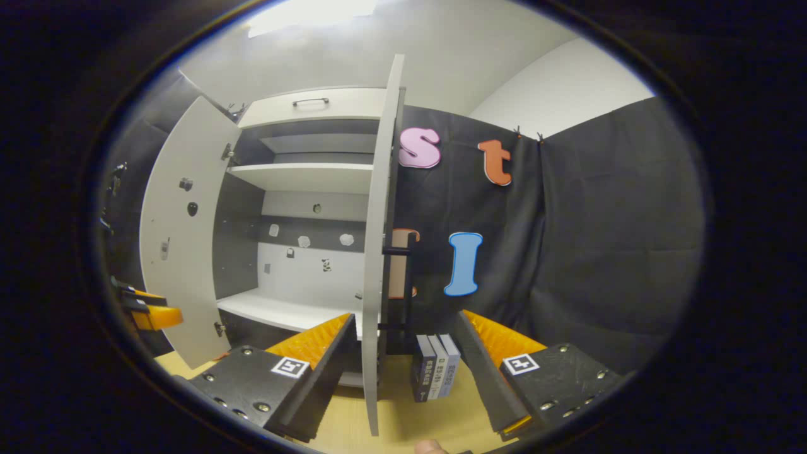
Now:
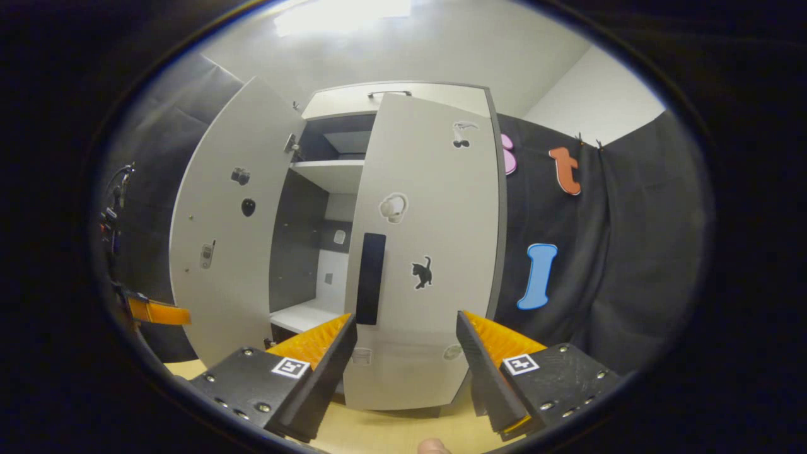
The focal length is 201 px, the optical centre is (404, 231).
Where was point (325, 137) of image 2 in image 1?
[261, 141]
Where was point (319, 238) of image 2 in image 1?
[257, 232]
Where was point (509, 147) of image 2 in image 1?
[435, 141]
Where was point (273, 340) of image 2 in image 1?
[224, 325]
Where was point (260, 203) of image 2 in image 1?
[201, 205]
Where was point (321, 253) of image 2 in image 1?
[260, 246]
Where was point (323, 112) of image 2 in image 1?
[255, 120]
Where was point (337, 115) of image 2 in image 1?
[265, 123]
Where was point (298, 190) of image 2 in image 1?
[235, 190]
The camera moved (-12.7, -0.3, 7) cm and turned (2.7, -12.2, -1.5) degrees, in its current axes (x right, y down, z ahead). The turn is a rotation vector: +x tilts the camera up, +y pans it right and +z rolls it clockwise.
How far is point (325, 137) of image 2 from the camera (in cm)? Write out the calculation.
Same point in image 1: (261, 141)
Lens distortion: too large to triangulate
Depth ~ 54.5 cm
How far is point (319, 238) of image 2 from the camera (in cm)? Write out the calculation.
Same point in image 1: (257, 232)
Lens distortion: too large to triangulate
Depth ~ 67.1 cm
